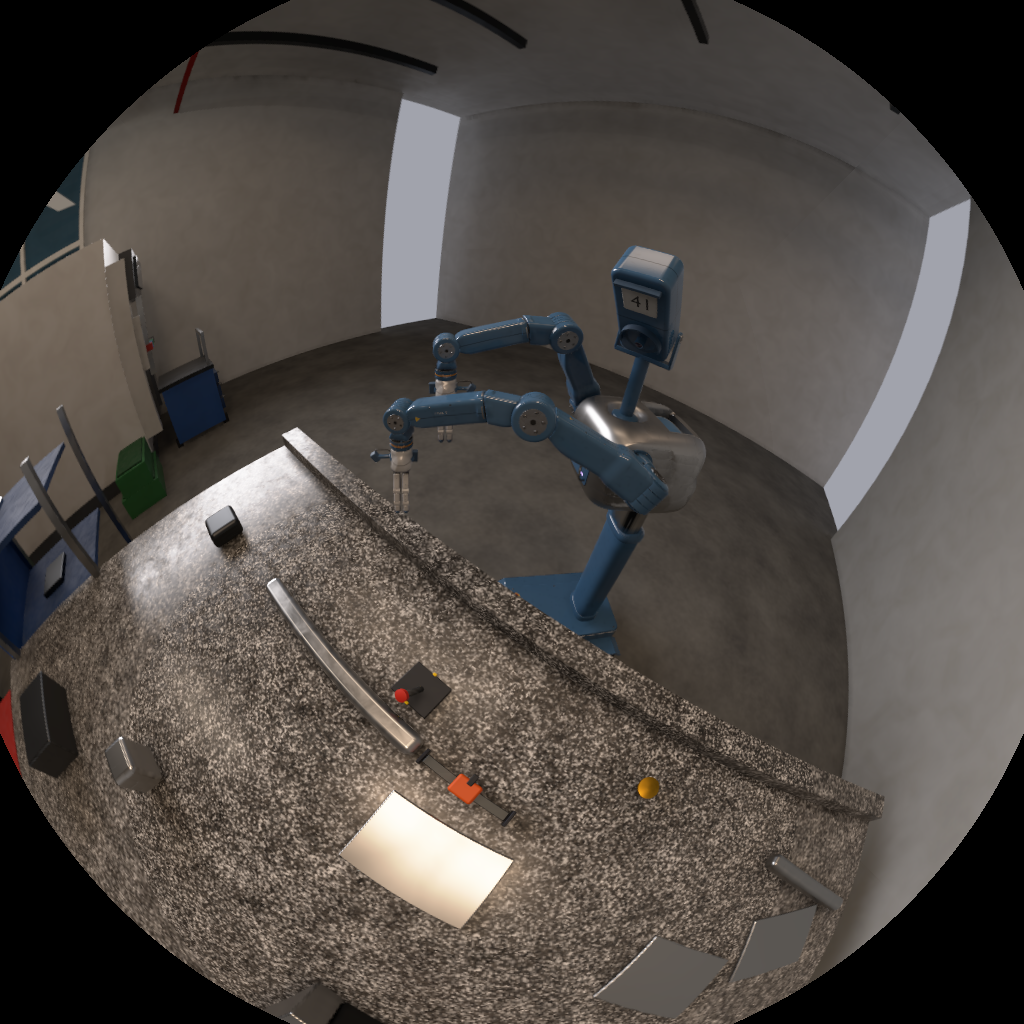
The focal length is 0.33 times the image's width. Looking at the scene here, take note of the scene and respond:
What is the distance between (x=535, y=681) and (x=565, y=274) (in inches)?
251.63

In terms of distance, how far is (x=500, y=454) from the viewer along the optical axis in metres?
3.007

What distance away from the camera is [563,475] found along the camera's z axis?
290.6 cm

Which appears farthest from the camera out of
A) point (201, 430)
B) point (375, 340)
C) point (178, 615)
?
point (375, 340)

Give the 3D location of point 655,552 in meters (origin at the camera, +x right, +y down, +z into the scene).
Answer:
(1.083, 0.306, 2.368)

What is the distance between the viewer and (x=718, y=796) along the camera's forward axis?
20.78 inches

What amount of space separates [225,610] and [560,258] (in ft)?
21.717

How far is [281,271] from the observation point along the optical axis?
11.527 feet

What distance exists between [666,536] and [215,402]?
16.044 ft

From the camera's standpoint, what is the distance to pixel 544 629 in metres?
0.816

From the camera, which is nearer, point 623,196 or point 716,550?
point 716,550

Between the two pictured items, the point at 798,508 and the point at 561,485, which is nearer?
the point at 561,485

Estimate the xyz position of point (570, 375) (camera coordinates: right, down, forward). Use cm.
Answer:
(17.3, -40.3, 92.6)

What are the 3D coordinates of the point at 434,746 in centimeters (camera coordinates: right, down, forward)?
(-17.3, 52.4, 61.1)

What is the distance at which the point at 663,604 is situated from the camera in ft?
6.637

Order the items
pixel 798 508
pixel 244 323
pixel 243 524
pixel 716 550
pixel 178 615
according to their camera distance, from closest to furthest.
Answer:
pixel 178 615 < pixel 243 524 < pixel 716 550 < pixel 798 508 < pixel 244 323

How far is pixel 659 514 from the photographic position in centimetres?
270.9

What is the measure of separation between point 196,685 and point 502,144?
839.8cm

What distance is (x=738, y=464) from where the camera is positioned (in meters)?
3.767

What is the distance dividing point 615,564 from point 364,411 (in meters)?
3.156

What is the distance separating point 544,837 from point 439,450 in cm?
284.4

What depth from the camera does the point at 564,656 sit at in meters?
0.766

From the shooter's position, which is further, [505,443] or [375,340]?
[375,340]
